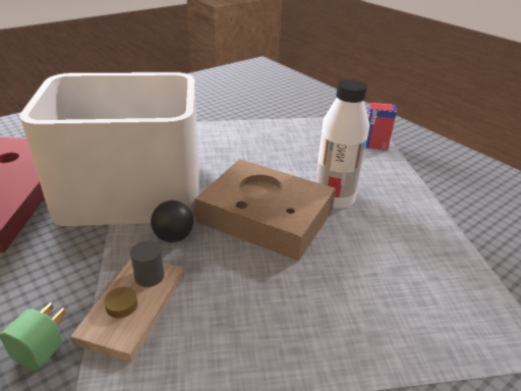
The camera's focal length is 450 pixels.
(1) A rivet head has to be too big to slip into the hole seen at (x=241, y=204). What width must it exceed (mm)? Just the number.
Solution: 13
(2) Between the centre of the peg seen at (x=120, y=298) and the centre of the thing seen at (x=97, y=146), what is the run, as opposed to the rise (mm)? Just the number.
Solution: 186
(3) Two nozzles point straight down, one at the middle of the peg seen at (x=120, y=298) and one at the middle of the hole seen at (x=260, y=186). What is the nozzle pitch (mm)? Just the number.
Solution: 191
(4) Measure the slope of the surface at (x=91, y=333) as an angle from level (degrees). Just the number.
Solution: 0
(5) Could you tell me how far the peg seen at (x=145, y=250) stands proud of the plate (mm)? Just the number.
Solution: 31
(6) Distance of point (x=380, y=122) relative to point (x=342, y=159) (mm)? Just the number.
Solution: 160
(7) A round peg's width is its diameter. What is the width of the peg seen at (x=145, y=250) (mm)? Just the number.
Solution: 26
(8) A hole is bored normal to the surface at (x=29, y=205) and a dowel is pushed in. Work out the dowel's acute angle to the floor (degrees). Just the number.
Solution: 1
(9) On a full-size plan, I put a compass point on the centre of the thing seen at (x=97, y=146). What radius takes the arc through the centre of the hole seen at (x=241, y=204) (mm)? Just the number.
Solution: 148
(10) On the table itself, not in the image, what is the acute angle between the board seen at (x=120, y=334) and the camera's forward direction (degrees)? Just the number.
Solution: 15
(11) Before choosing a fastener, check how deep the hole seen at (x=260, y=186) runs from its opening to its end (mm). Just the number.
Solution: 9
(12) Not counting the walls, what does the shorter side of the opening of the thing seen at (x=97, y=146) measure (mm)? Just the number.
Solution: 111
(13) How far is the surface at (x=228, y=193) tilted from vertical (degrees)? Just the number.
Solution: 90
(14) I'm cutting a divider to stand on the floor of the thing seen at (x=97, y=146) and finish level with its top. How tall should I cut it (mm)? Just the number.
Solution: 113
